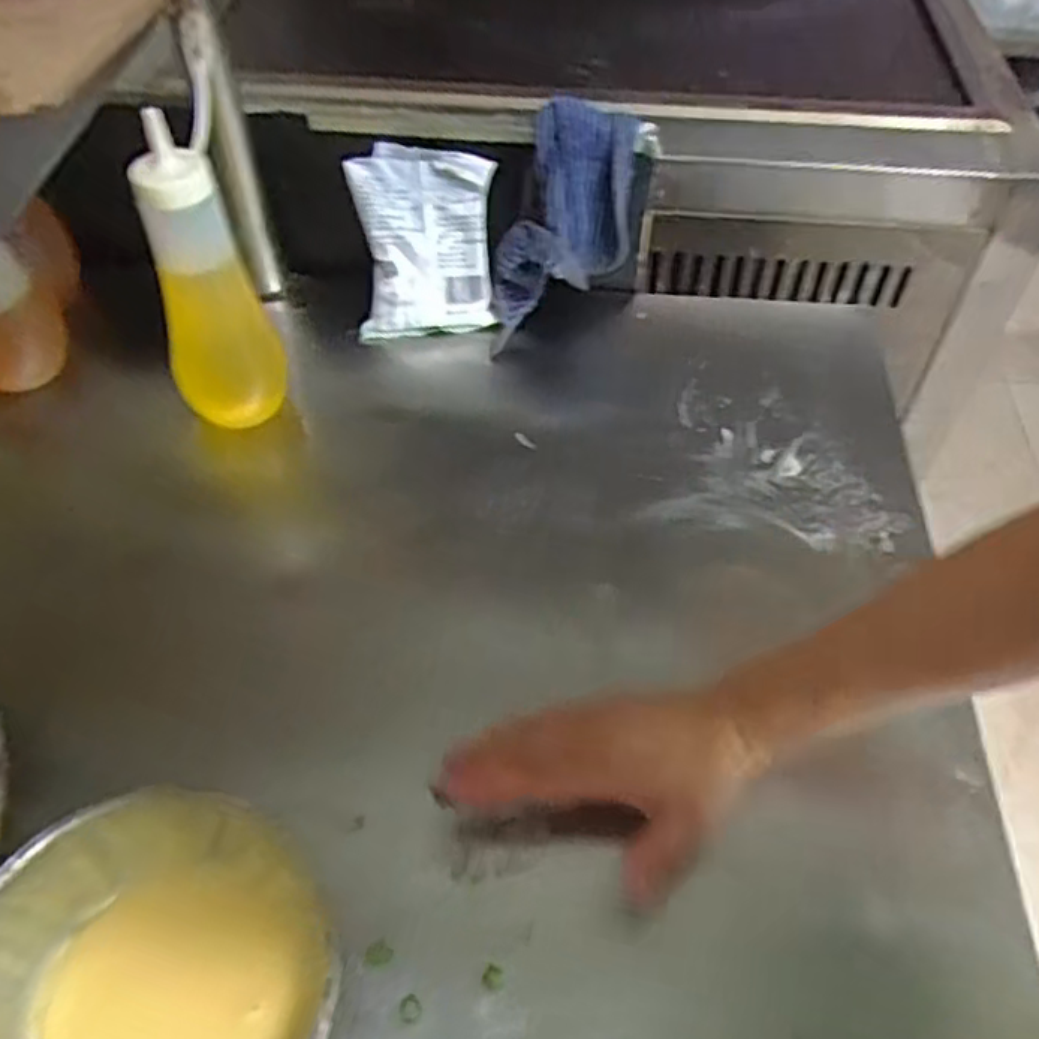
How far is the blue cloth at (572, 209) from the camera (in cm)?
70.8
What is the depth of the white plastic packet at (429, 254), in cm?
72.4
